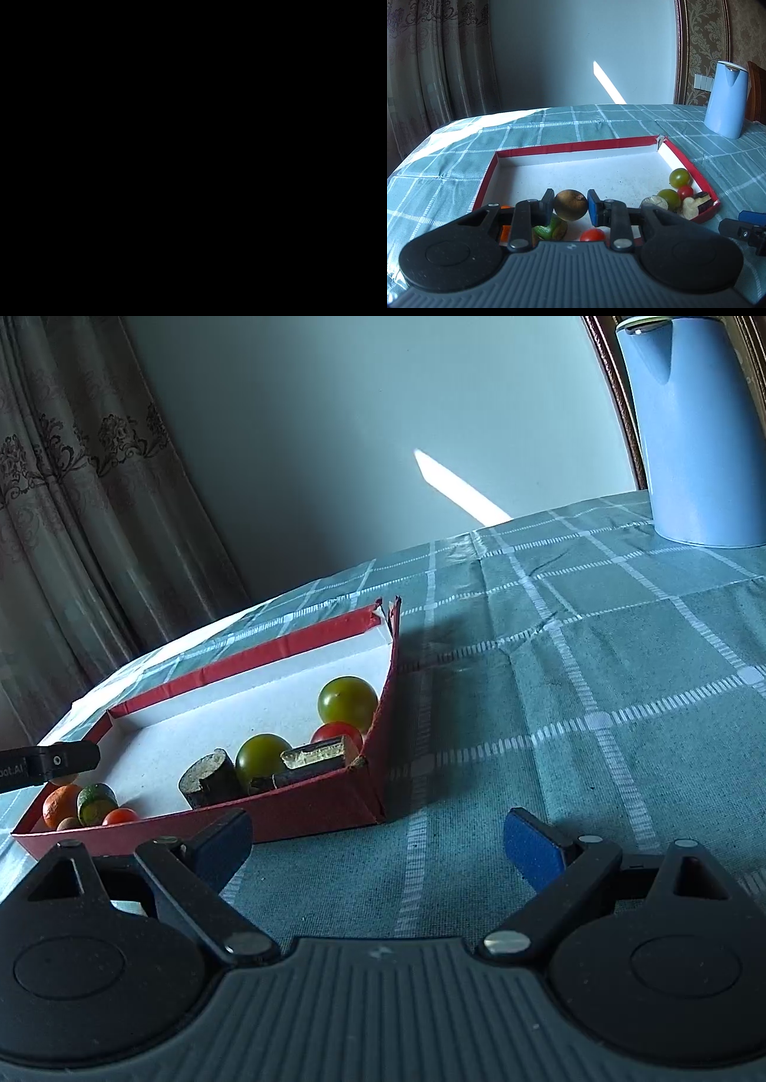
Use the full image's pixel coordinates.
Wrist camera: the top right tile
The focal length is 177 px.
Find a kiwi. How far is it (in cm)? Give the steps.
Pixel: (571, 205)
Edge pixels: (571, 189), (571, 221)
Apparent size = 221 - 189 = 32 px
True size ≈ 2.6 cm
Depth = focal length · true size / apparent size = 177 · 2.6 / 32 = 14.4 cm
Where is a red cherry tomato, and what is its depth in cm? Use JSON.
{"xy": [684, 192], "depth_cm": 20.1}
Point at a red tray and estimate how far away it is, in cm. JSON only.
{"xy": [576, 146], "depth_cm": 30.7}
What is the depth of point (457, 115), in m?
0.835
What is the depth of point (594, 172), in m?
0.285
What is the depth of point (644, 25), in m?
0.789
